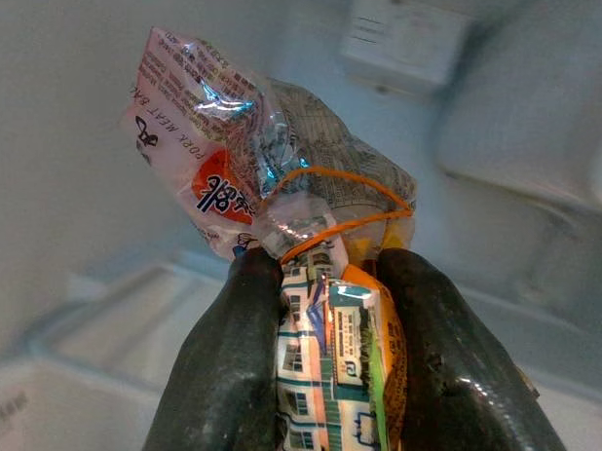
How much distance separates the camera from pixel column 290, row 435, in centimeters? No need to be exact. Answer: 6
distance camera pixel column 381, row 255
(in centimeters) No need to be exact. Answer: 9
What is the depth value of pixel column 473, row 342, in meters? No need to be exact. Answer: 0.06
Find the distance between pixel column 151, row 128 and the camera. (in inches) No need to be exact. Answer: 4
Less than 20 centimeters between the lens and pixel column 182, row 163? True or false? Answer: true
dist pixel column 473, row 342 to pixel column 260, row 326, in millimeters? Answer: 33
